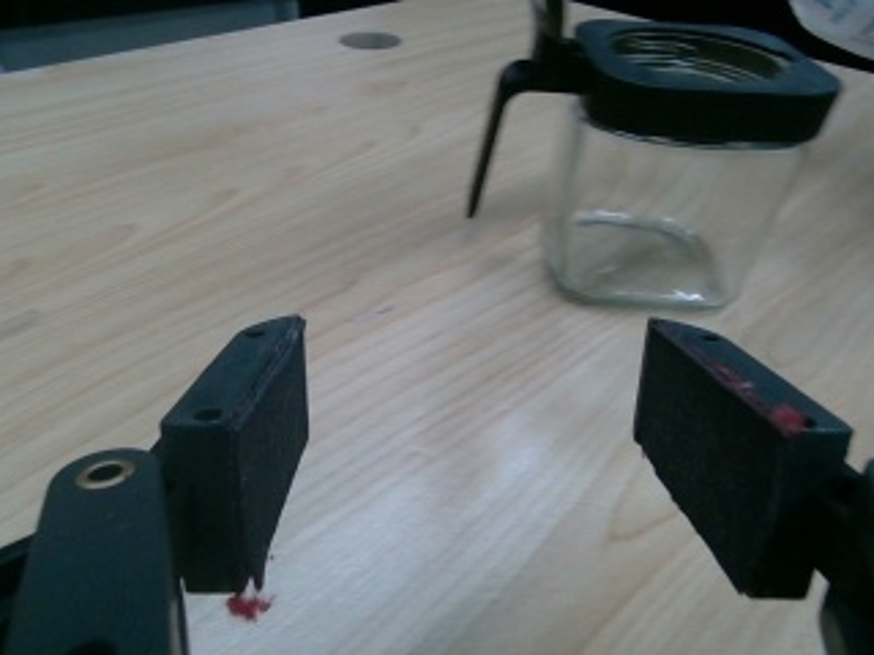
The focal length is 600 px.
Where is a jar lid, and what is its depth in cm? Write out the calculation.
Position in the image: (711, 85)
Opposite edges: (591, 78), (836, 92)
Span in pixels = sqrt((836 - 591)^2 + (92 - 78)^2) = 245 px
True span: about 6.8 cm
Distance from the camera = focal length * true span / span in pixels = 600 * 6.8 / 245 = 16.7 cm
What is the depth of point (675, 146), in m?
0.177
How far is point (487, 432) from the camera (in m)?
0.175
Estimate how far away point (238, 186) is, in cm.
28.3
